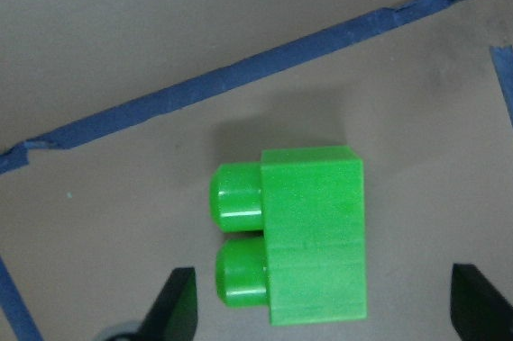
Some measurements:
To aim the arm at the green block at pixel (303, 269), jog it 0.007 metres left and 0.004 metres up.
